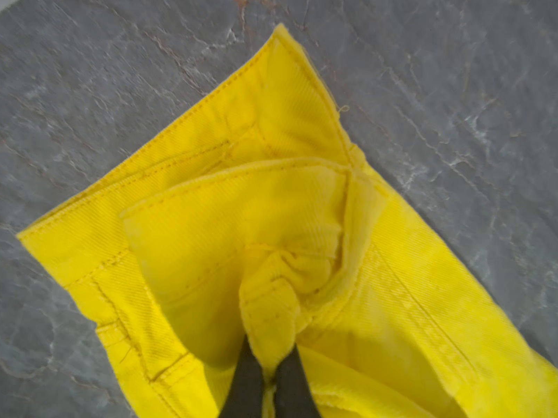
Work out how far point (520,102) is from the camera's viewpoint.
7 inches.

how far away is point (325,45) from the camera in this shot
6 inches.

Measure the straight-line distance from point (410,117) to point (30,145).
9 inches.

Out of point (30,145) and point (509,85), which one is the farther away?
Point (509,85).

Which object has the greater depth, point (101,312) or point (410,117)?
Point (410,117).

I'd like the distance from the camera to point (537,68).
8 inches.

